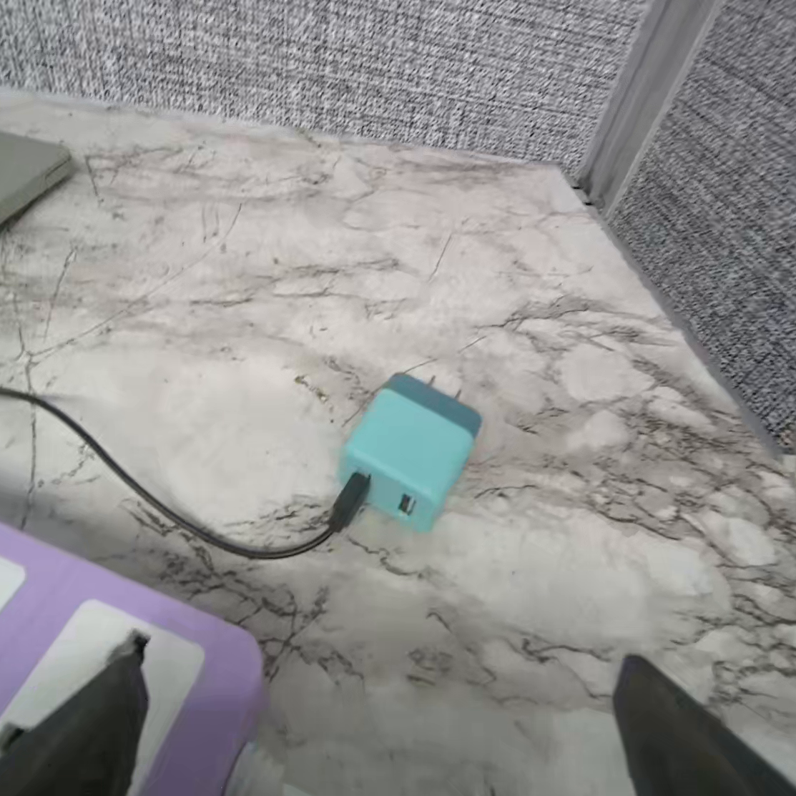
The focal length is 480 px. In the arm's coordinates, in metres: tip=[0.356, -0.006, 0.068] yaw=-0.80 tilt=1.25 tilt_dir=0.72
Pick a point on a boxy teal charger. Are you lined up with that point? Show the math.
Boxy teal charger: at (408, 453)
Going straight down, the gripper lands at: (355, 761)
Offset right in the image ≈ 0.012 m
Offset up in the image ≈ 0.084 m
Image right, in the arm's axes = (cos(yaw), sin(yaw)) = (cos(-0.80), sin(-0.80)) = (0.697, -0.717)
Image up, in the arm's axes = (-sin(yaw), cos(yaw)) = (0.717, 0.697)
Move = offset right · image right + offset up · image up = 0.012 · (0.697, -0.717) + 0.084 · (0.717, 0.697) = (0.069, 0.050) m
Target = tip + move = (0.356, -0.006) + (0.069, 0.050) = (0.425, 0.044) m
Distance to move = √(0.069² + 0.050²) = 0.085 m
Lined up (within 0.02 m)? 0.085 ≥ 0.02, so no
